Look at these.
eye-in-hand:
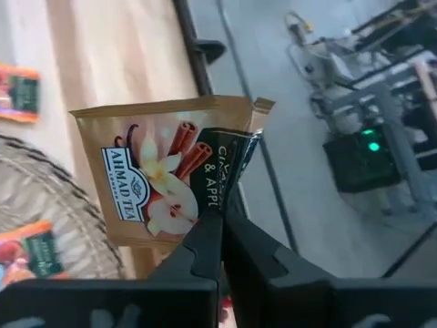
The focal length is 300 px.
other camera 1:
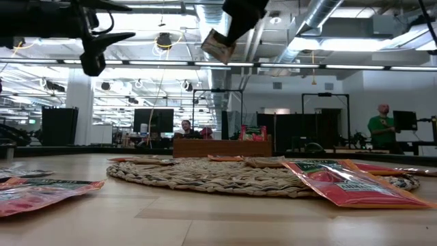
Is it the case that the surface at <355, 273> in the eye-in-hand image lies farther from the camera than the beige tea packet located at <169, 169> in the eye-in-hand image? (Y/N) Y
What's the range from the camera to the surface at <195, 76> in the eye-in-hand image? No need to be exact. 51cm
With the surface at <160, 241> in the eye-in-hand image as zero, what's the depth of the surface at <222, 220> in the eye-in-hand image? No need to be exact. -3cm
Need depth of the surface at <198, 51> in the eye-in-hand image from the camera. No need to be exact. 51cm
